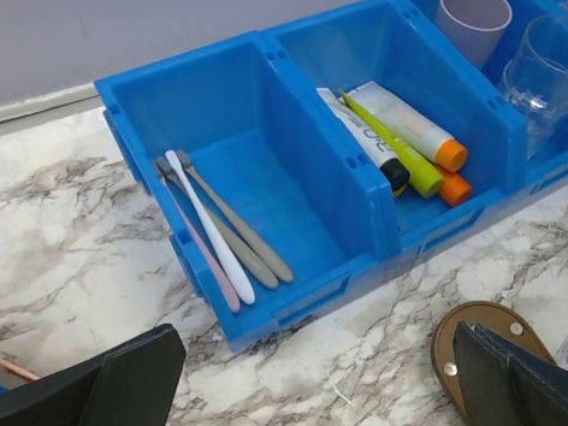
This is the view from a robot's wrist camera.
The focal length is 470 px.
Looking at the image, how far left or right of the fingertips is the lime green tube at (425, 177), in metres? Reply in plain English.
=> Measured sideways from the fingers, the position of the lime green tube at (425, 177) is 0.094 m right.
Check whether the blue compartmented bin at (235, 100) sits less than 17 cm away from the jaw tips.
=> no
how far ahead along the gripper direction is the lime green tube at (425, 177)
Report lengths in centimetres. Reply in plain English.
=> Measured along the approach axis, the fingertips are short of the lime green tube at (425, 177) by 29.2 cm.
